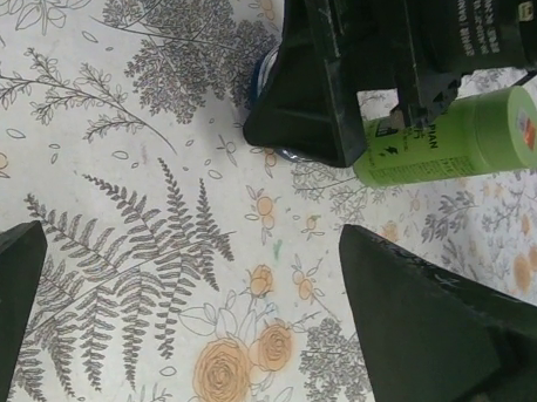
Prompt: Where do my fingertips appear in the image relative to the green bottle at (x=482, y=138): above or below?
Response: The fingertips appear below the green bottle at (x=482, y=138) in the image.

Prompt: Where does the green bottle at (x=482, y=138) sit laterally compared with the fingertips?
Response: My estimate is 6.6 in to the right.

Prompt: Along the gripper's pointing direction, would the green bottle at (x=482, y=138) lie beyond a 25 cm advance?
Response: No.

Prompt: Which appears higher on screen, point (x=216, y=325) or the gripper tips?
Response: The gripper tips are higher in the picture.

